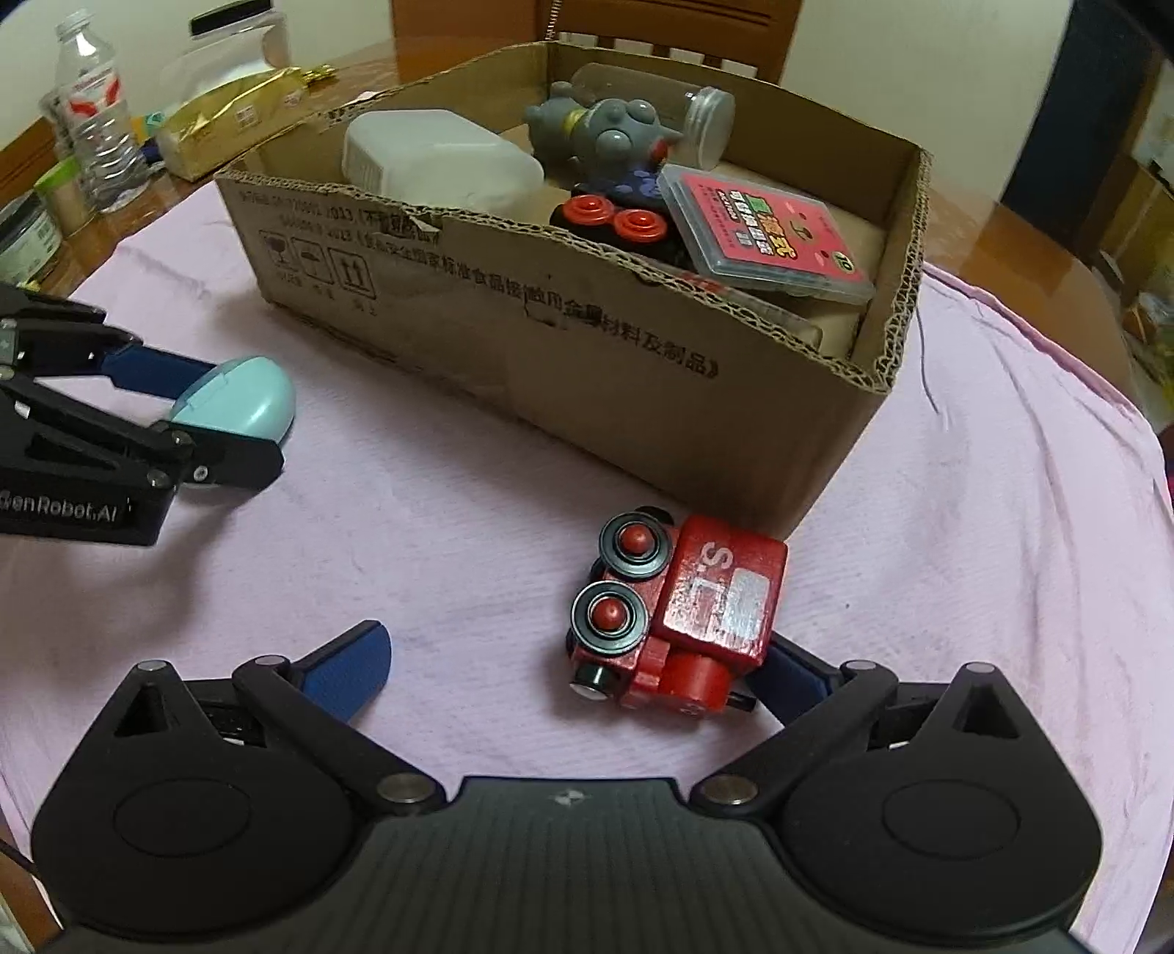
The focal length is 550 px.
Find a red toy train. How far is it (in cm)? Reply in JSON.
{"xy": [674, 614], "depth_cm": 12.6}
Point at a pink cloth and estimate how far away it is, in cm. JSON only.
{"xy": [996, 518], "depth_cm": 16.9}
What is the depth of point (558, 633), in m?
0.15
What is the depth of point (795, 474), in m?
0.13
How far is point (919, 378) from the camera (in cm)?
20.6
